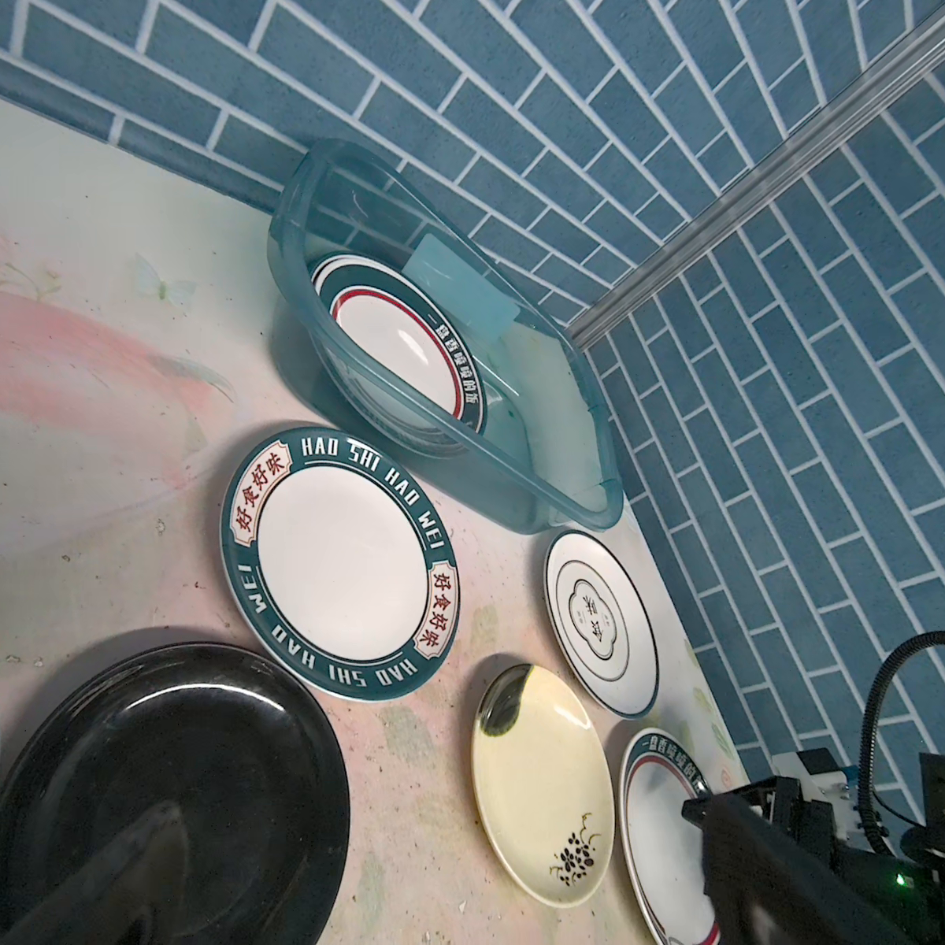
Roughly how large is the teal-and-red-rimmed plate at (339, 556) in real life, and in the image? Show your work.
True size: about 18.0 cm
Edges: (276, 434), (406, 694)
Size in the image = sqrt((406 - 276)^2 + (694 - 434)^2) = 291 px
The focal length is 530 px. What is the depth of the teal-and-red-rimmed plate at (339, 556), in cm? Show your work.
Distance from the camera = focal length * true size / size in the image = 530 * 18.0 / 291 = 32.8 cm
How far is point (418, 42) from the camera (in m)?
0.413
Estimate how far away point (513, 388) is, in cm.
62.7
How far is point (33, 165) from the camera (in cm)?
33.3
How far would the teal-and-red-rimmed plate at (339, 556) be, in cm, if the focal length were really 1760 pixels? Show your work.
Distance from the camera = focal length * true size / size in the image = 1760 * 18.0 / 291 = 108.9 cm
